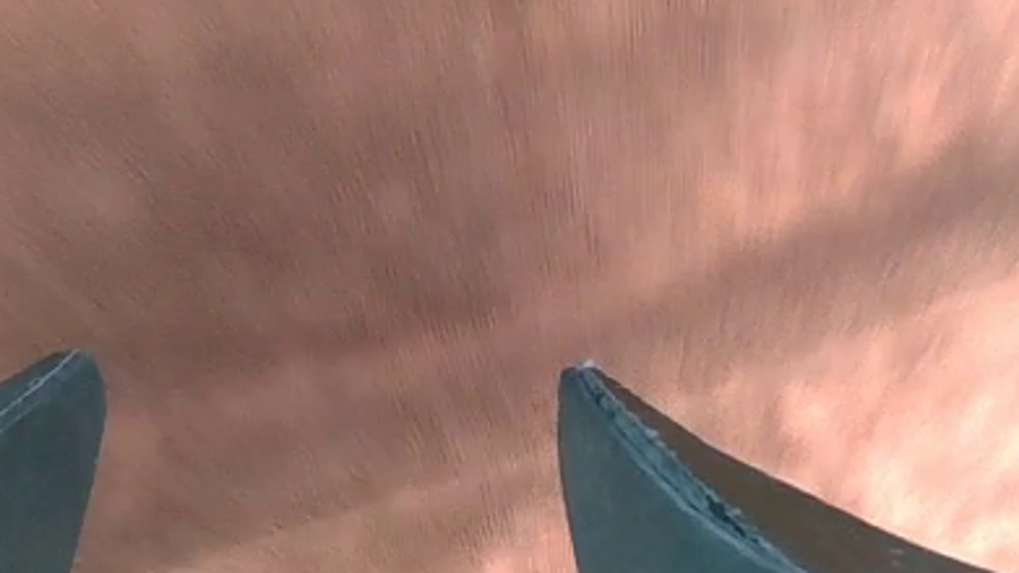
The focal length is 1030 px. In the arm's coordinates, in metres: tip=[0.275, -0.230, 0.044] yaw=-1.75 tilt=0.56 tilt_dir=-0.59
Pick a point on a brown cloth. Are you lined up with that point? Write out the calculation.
Brown cloth: at (355, 32)
Where the gripper would land: (292, 307)
Gap right in the picture ≈ 0.011 m
Gap up in the picture ≈ 0.046 m
Picture right, in the arm's axes = (cos(yaw), sin(yaw)) = (cos(-1.75), sin(-1.75)) = (-0.178, -0.984)
Picture up, in the arm's axes = (-sin(yaw), cos(yaw)) = (0.984, -0.178)
Move = gap right * picture right + gap up * picture up = 0.011 * (-0.178, -0.984) + 0.046 * (0.984, -0.178) = (0.043, -0.019) m
Goal = tip + move = (0.275, -0.230) + (0.043, -0.019) = (0.318, -0.249) m
Distance to move = sqrt(0.043^2 + (-0.019)^2) = 0.047 m
Lined up (within 0.02 m)? 0.047 >= 0.02, so no
